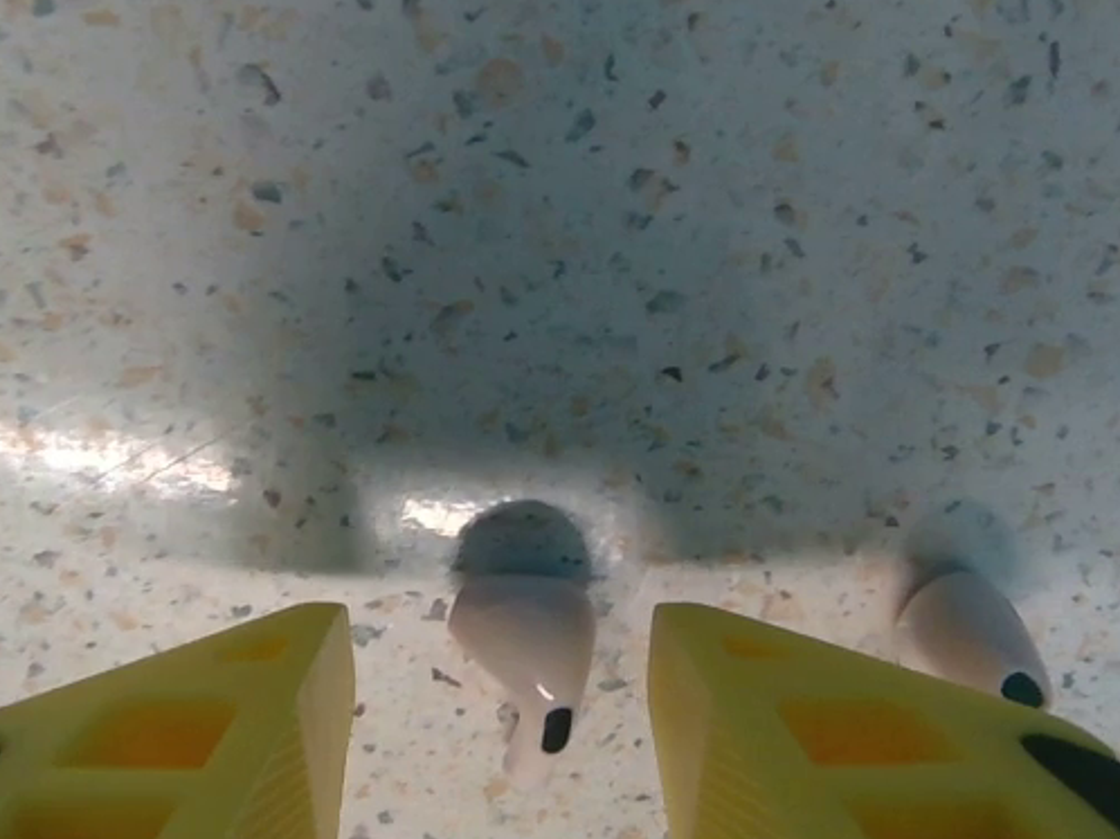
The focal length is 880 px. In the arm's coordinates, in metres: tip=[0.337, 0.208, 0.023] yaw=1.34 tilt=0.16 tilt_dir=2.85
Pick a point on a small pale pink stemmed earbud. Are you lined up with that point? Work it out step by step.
Small pale pink stemmed earbud: pixel (525, 639)
Where the gripper would land: (499, 642)
Error right in the image ~ 0.003 m
Error up in the image ~ 0.001 m
Image right, in the arm's axes = (cos(yaw), sin(yaw)) = (cos(1.34), sin(1.34)) = (0.229, 0.973)
Image up, in the arm's axes = (-sin(yaw), cos(yaw)) = (-0.973, 0.229)
Move = error right * image right + error up * image up = 0.003 * (0.229, 0.973) + 0.001 * (-0.973, 0.229) = (0.000, 0.003) m
New position = tip + move = (0.337, 0.208) + (0.000, 0.003) = (0.337, 0.211) m
Distance to move = sqrt(0.000**2 + 0.003**2) = 0.003 m
Lined up (within 0.02 m)? 0.003 < 0.02, so yes
